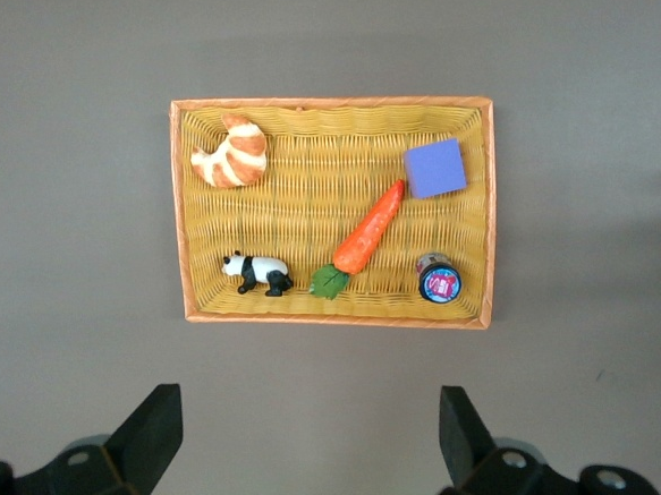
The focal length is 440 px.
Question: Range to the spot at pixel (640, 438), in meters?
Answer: 0.610 m

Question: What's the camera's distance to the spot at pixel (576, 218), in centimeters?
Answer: 57.8 cm

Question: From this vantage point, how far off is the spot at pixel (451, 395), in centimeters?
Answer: 13.9 cm

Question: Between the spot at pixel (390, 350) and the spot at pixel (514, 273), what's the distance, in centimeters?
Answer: 20.2 cm

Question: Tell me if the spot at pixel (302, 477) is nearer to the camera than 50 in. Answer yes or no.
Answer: yes

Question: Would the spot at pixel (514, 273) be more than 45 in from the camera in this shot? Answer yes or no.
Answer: no

